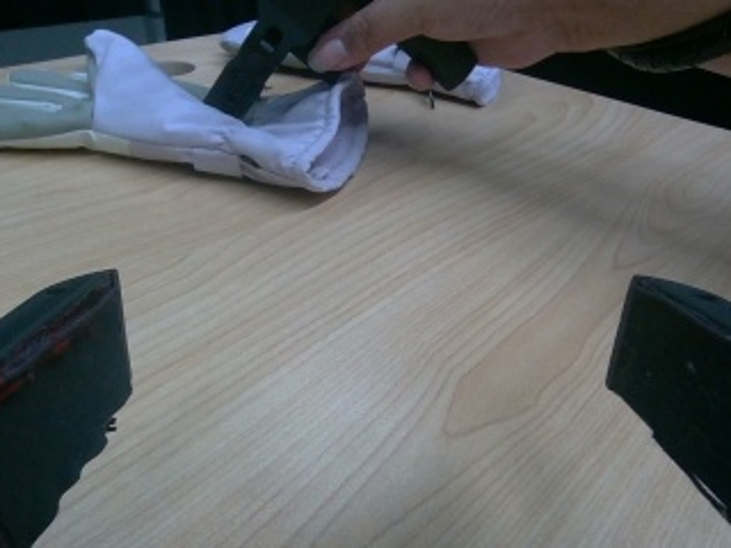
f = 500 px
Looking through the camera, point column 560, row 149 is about 33.5 cm away.
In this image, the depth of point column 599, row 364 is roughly 18.2 cm.
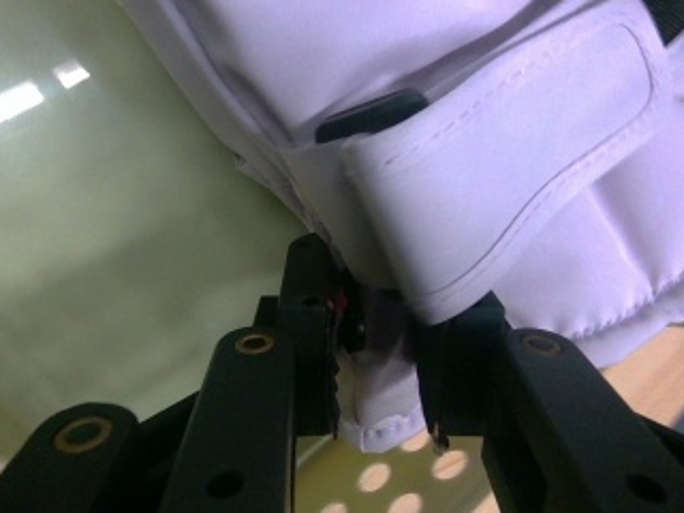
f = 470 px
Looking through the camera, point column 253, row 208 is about 13.4 cm away.
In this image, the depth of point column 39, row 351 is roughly 11.4 cm.
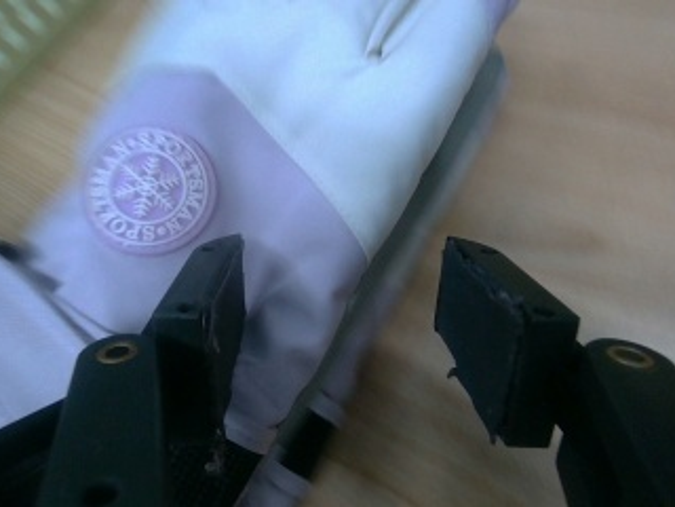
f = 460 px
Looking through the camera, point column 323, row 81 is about 11.7 cm away.
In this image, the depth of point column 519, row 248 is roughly 15.6 cm.
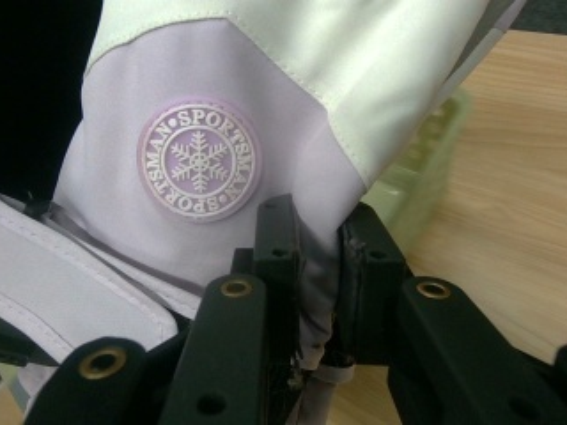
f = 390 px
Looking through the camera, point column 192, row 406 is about 4.6 cm away.
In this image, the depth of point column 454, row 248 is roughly 26.9 cm.
